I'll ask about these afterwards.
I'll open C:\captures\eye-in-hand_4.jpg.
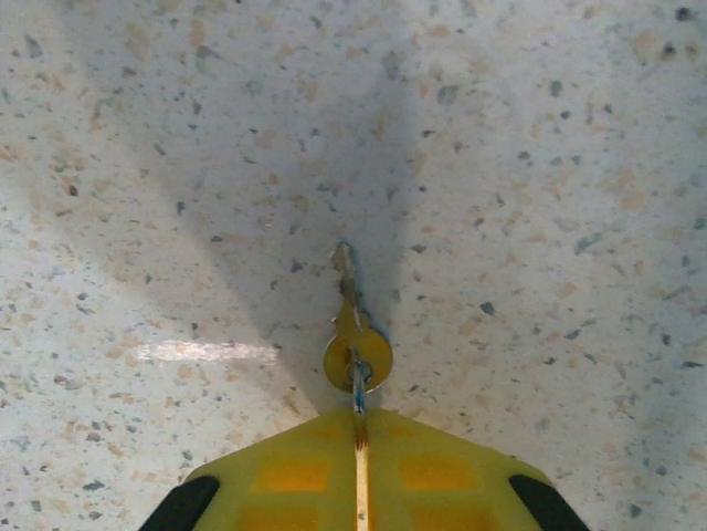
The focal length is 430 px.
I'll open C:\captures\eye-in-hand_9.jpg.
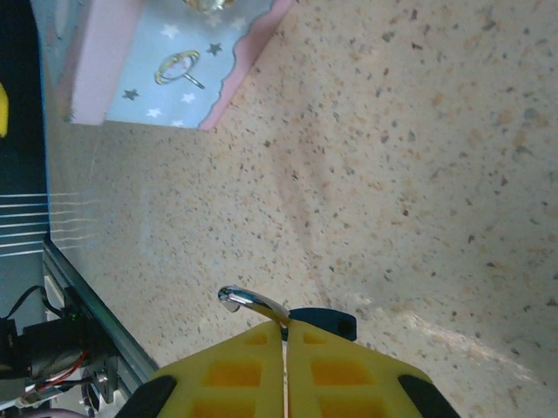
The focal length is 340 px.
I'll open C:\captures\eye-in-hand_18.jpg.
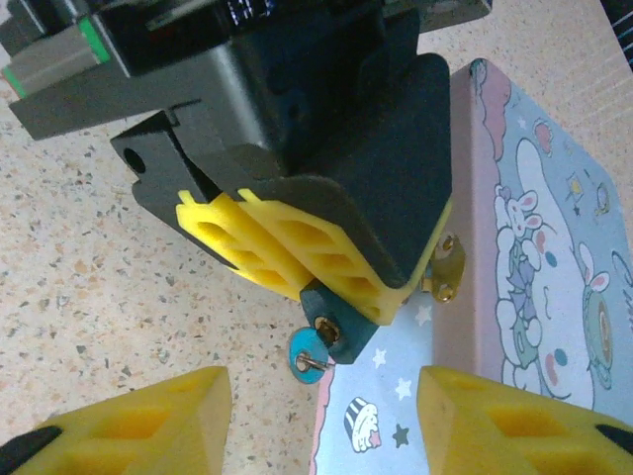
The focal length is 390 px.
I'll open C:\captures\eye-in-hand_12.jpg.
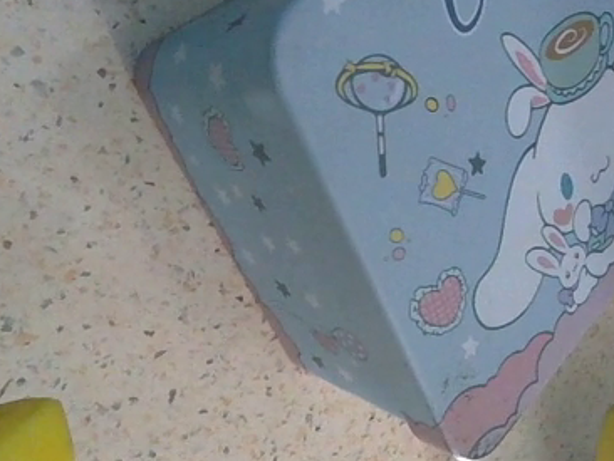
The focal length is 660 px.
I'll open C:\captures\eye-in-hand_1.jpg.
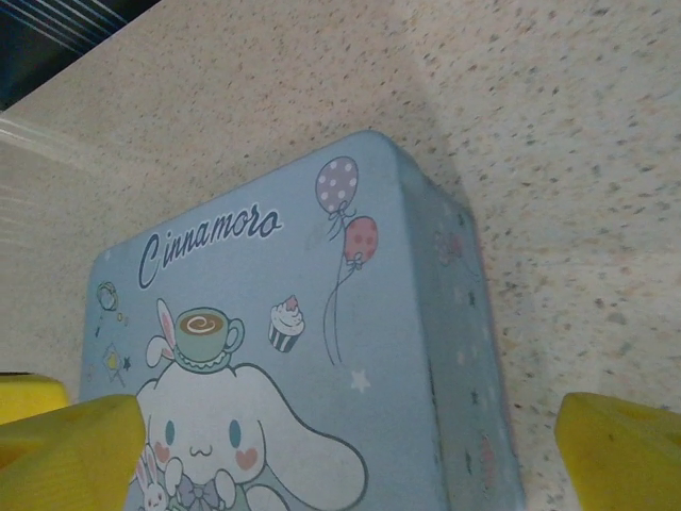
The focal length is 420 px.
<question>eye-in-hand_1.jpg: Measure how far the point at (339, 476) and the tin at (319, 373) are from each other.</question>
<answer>26 millimetres</answer>
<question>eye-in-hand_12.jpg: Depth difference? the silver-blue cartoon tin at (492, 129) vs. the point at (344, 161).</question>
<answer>26 millimetres</answer>
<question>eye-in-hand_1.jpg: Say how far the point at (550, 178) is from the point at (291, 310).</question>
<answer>112 millimetres</answer>
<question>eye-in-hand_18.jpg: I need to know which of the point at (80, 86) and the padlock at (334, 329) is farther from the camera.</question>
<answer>the padlock at (334, 329)</answer>
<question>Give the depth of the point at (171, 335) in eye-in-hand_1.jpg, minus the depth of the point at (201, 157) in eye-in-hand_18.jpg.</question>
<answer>94 millimetres</answer>
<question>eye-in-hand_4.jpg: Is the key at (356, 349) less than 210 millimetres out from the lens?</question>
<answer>yes</answer>
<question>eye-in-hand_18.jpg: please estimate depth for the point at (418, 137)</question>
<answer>79 millimetres</answer>
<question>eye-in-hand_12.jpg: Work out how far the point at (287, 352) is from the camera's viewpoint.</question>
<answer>224 millimetres</answer>
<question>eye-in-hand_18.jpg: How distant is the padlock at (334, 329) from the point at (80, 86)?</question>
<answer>78 millimetres</answer>
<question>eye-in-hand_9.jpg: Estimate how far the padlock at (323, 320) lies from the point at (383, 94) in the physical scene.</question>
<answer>80 millimetres</answer>
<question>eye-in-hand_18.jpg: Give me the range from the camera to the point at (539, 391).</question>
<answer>123 millimetres</answer>
